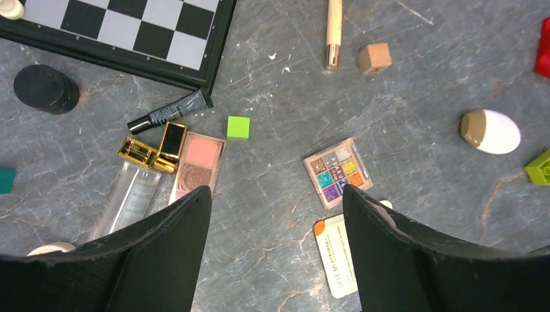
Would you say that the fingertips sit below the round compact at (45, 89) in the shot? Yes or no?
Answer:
Yes
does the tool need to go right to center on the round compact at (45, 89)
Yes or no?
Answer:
No
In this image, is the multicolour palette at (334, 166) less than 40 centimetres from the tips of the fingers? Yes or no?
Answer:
Yes
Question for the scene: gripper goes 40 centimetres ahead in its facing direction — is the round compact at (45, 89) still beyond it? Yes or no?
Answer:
No
